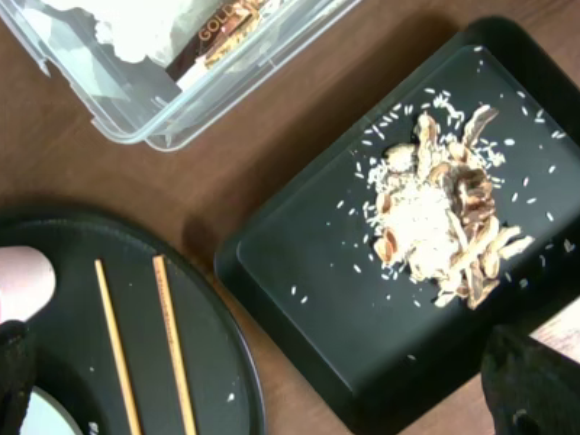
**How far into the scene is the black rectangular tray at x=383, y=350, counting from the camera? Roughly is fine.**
Depth: 37cm.

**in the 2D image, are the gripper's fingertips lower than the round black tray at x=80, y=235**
Yes.

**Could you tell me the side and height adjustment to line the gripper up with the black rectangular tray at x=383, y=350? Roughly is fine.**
Move 10cm right and 21cm down to align with the black rectangular tray at x=383, y=350.

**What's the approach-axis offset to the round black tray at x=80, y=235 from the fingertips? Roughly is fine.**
Roughly 27cm.

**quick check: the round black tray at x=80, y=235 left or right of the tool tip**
That's left.

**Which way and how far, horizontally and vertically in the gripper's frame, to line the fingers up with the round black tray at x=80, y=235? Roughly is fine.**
In the tool frame, pointing the fingers straight at the round black tray at x=80, y=235 calls for a shift of 15cm left and 14cm down.

